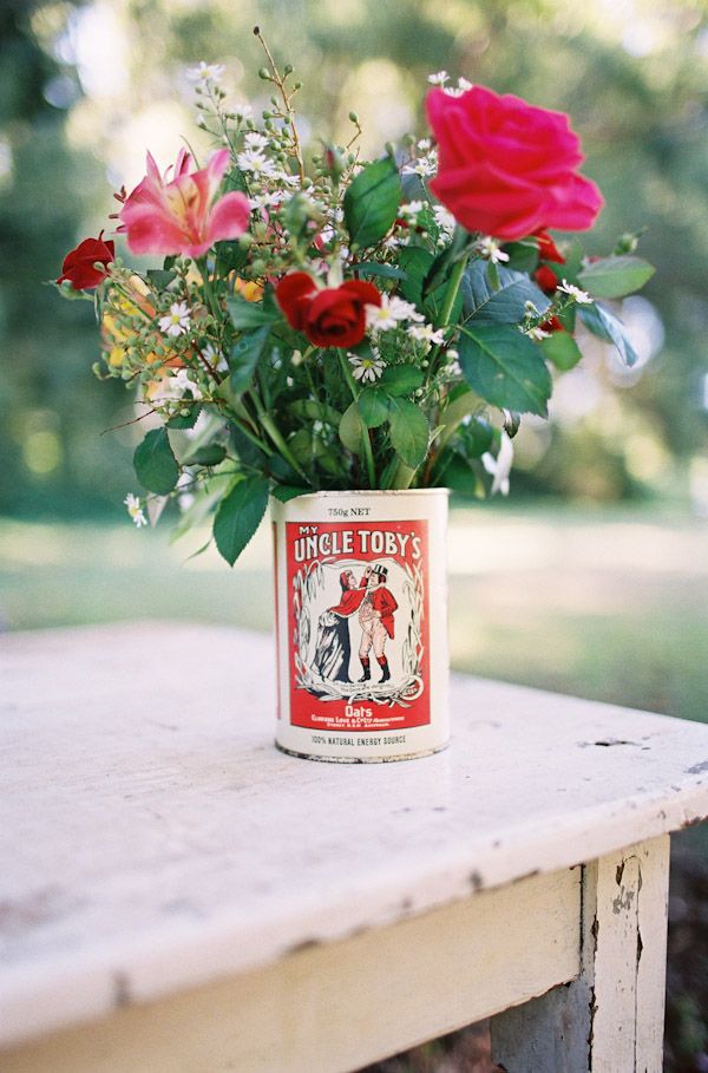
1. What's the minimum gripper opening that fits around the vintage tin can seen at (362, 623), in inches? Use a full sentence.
The vintage tin can seen at (362, 623) is roughly 4.3 inches across.
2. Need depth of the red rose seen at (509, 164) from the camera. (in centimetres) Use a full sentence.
The distance from the camera to the red rose seen at (509, 164) is 85.9 centimetres.
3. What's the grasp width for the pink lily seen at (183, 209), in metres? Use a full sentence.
The breadth of the pink lily seen at (183, 209) is about 0.078 metres.
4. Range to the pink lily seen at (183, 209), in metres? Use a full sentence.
From the lens, the pink lily seen at (183, 209) is about 0.924 metres away.
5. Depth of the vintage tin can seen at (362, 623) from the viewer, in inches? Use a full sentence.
Measured from the camera, the vintage tin can seen at (362, 623) is 38.5 inches away.
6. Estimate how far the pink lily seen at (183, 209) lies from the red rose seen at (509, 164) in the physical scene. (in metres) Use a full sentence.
The vector from the red rose seen at (509, 164) to the pink lily seen at (183, 209) has a length of 0.202 metres.
